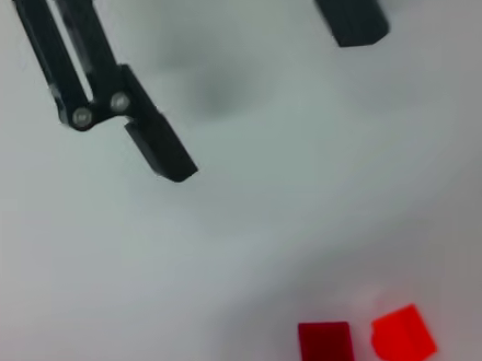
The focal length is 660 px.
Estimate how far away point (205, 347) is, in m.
0.208
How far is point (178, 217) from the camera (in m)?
0.222
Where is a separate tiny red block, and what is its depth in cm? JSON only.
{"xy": [324, 341], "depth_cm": 19.6}
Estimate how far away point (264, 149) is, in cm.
22.7
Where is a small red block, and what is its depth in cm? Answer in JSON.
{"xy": [402, 339], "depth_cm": 19.3}
